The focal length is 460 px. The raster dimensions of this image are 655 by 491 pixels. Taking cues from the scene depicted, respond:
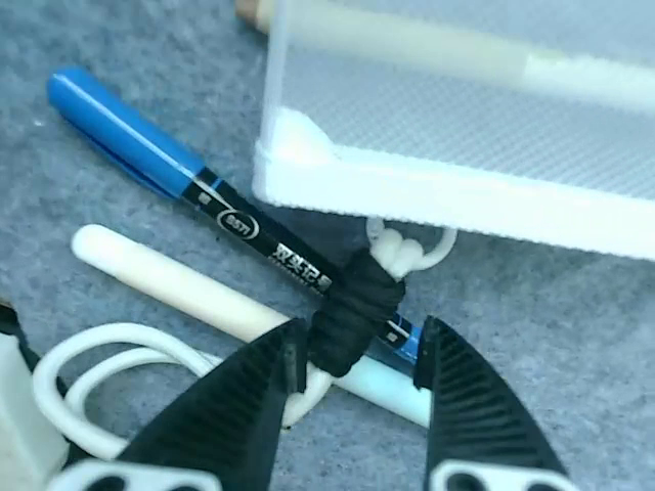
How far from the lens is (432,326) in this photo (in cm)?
12.8

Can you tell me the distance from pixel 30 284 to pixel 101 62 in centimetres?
7.1

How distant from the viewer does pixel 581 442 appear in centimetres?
15.8

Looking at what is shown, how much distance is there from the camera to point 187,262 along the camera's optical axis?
135mm

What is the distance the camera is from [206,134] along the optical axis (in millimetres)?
121

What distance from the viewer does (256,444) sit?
0.289 ft

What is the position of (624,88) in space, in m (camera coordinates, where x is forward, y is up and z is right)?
(0.108, 0.037, 0.066)

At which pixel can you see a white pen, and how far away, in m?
[185, 287], 0.131 m

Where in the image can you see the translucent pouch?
(450, 123)

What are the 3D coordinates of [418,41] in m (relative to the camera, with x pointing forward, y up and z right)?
(0.106, 0.047, 0.018)

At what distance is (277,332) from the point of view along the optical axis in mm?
124

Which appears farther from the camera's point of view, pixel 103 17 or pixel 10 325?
pixel 10 325

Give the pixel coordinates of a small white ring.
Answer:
(409, 247)

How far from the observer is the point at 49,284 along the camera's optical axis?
13.9 cm

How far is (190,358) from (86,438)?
35 millimetres

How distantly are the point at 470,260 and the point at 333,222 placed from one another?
0.134ft

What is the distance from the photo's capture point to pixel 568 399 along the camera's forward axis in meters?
0.151

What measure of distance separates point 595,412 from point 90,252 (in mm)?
164
